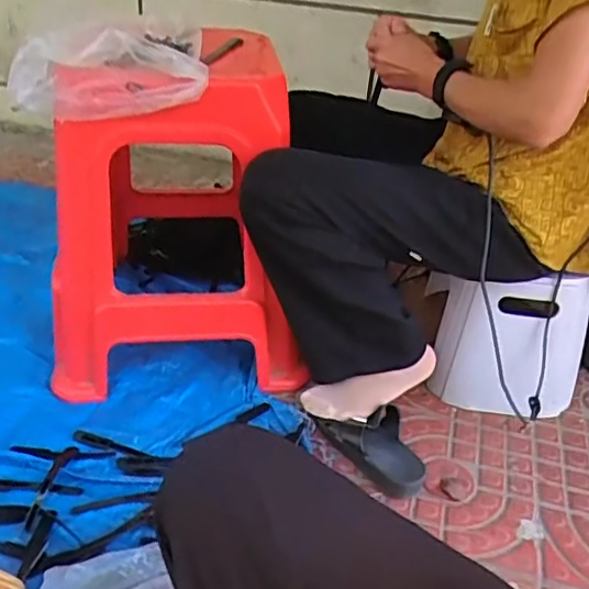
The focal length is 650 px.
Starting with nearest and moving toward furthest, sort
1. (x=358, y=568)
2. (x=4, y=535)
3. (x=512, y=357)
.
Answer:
(x=358, y=568), (x=4, y=535), (x=512, y=357)

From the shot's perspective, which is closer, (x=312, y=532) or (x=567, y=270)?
(x=312, y=532)

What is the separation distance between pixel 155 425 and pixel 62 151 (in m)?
0.427

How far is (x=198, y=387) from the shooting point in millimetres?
1069

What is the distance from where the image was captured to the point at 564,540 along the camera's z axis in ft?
2.874

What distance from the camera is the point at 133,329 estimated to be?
0.984 metres

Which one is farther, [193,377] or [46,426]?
[193,377]

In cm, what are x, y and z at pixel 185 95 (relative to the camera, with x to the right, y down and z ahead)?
(-14.1, -25.7, 83.3)

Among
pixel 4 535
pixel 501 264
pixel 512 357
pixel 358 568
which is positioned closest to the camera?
pixel 358 568

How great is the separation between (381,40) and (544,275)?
0.439 meters

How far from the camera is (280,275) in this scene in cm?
89.4

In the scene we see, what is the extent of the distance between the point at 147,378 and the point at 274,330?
236 millimetres

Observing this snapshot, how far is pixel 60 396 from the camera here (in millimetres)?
1039

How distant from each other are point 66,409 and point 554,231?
2.520 feet

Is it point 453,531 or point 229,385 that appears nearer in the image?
point 453,531

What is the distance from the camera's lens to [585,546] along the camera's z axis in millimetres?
870

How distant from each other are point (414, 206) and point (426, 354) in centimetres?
27.5

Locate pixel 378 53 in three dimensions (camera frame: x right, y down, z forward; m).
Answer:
(0.128, -0.368, 0.984)

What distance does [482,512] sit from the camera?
905 mm

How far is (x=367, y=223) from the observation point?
861 mm

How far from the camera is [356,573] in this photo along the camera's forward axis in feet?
1.322

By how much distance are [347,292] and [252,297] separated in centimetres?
18.3

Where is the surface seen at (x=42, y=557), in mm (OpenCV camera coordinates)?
(-315, 329, 810)
